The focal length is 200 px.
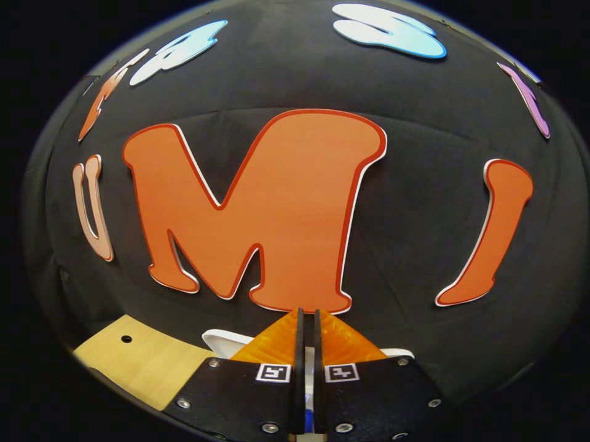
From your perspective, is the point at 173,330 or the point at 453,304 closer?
the point at 453,304

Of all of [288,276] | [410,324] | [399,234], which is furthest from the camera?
[410,324]

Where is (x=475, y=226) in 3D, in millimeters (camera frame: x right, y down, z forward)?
(242, 6, 182)

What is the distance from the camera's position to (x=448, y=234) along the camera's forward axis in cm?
19.2

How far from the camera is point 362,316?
25.8 centimetres

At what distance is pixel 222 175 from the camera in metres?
0.197

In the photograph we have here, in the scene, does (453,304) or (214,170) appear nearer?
(214,170)

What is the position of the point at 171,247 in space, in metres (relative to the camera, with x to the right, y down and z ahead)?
(-0.176, 0.041, 0.239)

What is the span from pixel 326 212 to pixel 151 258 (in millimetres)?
290

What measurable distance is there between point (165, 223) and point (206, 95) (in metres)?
0.192

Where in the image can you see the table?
[139, 359]

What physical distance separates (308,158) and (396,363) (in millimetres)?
190

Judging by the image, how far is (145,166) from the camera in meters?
0.198

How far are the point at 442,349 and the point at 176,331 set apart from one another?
30.38 inches

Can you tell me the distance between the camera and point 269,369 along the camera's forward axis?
2.34 inches

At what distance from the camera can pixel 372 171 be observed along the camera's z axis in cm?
18.1

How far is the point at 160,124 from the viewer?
0.181 metres

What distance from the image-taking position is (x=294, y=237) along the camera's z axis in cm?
21.0
